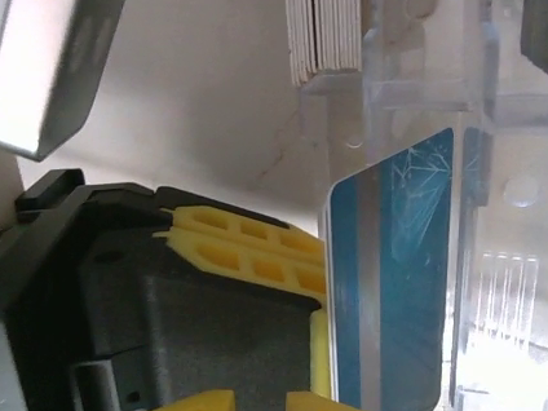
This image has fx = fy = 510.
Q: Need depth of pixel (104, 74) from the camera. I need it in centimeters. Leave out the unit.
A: 20.0
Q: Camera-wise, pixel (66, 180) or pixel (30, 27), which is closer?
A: pixel (30, 27)
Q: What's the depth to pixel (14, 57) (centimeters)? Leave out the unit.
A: 8.2
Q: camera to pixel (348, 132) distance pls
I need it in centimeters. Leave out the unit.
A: 16.5
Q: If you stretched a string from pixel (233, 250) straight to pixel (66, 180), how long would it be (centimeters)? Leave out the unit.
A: 7.0
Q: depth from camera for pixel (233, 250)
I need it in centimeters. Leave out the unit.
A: 11.1
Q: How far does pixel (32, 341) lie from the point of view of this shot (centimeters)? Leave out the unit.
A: 8.2
